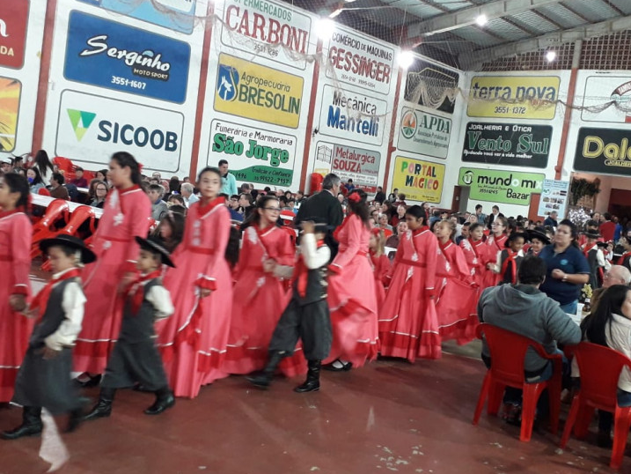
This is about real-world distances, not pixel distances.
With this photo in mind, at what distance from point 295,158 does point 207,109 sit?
2909mm

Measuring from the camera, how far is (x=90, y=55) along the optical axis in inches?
487

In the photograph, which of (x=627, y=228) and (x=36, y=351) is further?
(x=627, y=228)

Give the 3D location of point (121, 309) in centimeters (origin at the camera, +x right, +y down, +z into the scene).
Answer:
(-117, 44, 396)

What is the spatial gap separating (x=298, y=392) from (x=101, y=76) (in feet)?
32.2

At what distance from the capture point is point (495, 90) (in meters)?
20.8

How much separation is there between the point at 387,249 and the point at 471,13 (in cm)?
1108

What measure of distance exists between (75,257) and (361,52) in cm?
1527

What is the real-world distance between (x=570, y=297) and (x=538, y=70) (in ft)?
54.4

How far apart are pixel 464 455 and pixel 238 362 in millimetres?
1750

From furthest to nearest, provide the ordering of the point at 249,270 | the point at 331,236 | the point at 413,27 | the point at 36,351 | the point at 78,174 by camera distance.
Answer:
the point at 413,27 > the point at 78,174 > the point at 331,236 > the point at 249,270 > the point at 36,351

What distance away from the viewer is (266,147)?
15813mm

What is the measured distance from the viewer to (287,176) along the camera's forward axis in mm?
16464

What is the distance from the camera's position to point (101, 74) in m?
12.6

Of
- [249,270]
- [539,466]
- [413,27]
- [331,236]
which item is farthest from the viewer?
[413,27]

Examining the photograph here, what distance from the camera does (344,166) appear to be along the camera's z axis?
58.6 feet

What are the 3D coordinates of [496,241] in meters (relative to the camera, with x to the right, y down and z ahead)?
(2.20, 0.06, 7.99)

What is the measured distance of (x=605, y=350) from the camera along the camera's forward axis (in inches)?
153

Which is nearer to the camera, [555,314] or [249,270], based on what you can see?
[555,314]

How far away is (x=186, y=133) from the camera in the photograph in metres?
14.2

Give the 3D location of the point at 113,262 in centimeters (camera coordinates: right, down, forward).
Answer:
(-120, 15, 394)

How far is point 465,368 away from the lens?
5.97 m
